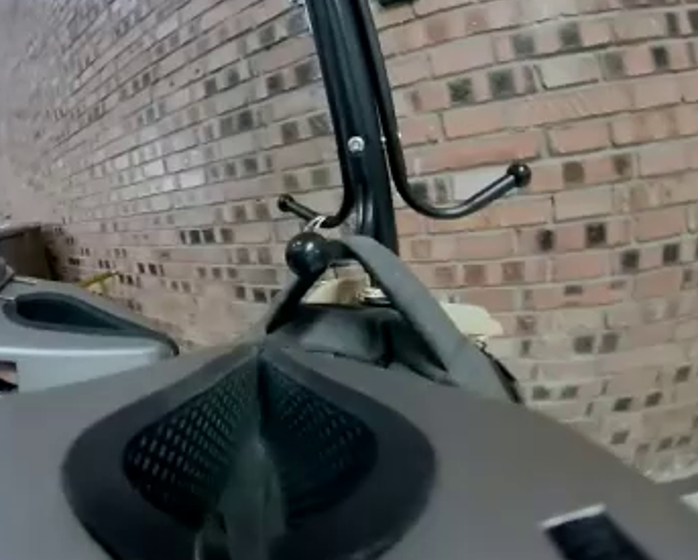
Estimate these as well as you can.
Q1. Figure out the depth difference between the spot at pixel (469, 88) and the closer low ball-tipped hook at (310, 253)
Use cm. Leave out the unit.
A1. 35.1

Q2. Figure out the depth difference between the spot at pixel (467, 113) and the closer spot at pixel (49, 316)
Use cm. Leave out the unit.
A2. 38.4

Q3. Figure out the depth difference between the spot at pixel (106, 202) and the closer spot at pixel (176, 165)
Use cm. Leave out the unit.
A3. 17.2

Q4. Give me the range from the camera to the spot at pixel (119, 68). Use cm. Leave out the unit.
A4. 67.0

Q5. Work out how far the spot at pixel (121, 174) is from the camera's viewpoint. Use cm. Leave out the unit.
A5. 84.3

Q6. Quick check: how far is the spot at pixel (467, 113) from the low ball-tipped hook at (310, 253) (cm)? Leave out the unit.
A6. 52.7

